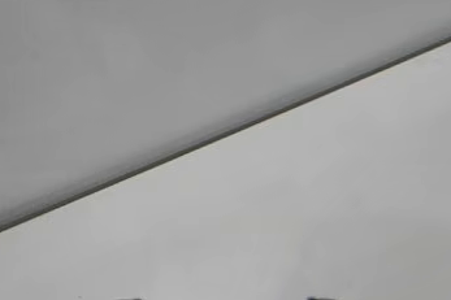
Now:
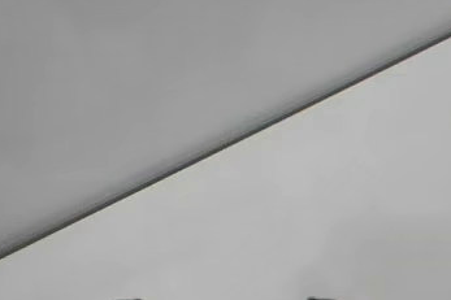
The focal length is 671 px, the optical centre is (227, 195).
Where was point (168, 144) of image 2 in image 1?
[171, 128]
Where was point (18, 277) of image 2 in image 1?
[8, 256]
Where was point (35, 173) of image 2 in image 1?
[32, 148]
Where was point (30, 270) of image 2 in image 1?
[20, 250]
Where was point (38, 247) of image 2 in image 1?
[30, 226]
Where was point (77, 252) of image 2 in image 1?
[70, 234]
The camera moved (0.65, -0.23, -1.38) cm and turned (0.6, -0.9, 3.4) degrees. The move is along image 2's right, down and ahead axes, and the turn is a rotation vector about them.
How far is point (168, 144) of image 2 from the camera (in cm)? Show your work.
In image 1: (171, 128)
Lens distortion: small
Corrected for the turn = (171, 128) rotated by (-0.6, 0.9, -3.4) degrees = (178, 138)
Parallax in x = 178 − 168 = 10 px
Pixels from centre = 178 − 227 = -49 px
Depth = (focal length × move right − pixels from centre × move ahead) / parallax = (671 × 0.65 − (-49) × (-1.38)) / 10 = (436.15 − 67.62) / 10 = 368.53 / 10 = 36.9 cm
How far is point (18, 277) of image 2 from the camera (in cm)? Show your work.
In image 1: (8, 256)
Lens distortion: small
Corrected for the turn = (8, 256) rotated by (-0.6, 0.9, -3.4) degrees = (24, 275)
Parallax in x = 24 − 18 = 6 px, too small to triangulate
Depth by eye ≈ 34.0 cm
